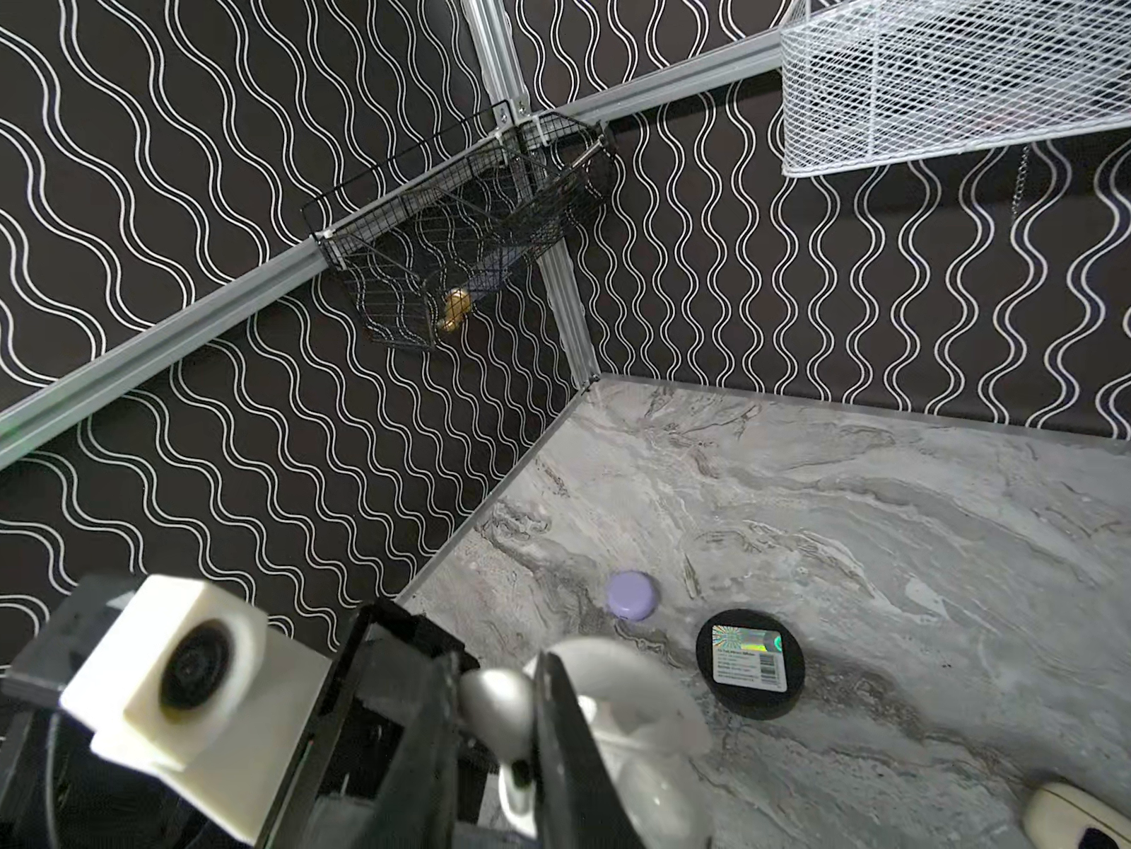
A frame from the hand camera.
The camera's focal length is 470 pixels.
Set the gripper width for the lilac case located at 634,593: how wide is it?
Options: 3.6cm | 5.5cm | 2.4cm | 1.6cm
=> 5.5cm
How far are the lilac case located at 634,593 and the black round disc located at 750,656 from each other?
Options: 11.7cm | 8.1cm
=> 11.7cm
Find the depth of the lilac case located at 634,593.
Options: 49.3cm | 30.3cm
=> 49.3cm
